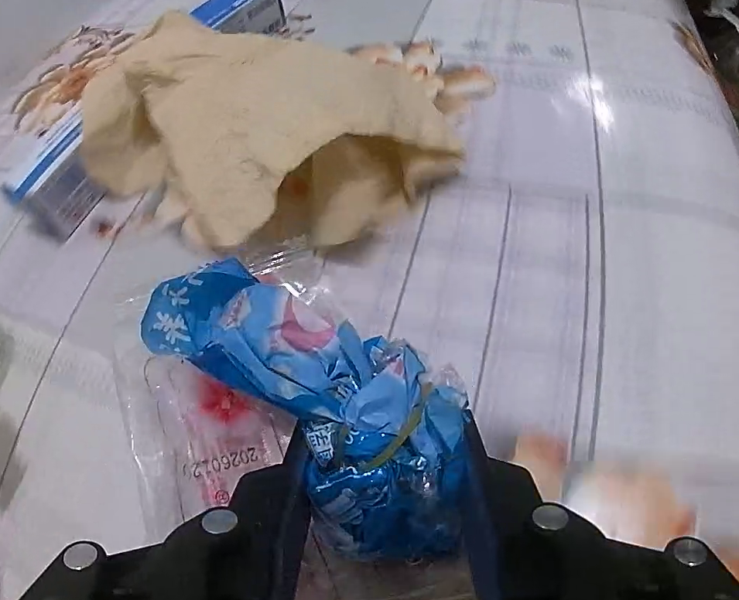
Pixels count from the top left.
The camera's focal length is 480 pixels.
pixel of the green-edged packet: not visible
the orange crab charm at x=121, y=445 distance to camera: orange crab charm not visible
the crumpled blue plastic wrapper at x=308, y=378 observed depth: 10 centimeters
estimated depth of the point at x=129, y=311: 17 centimeters
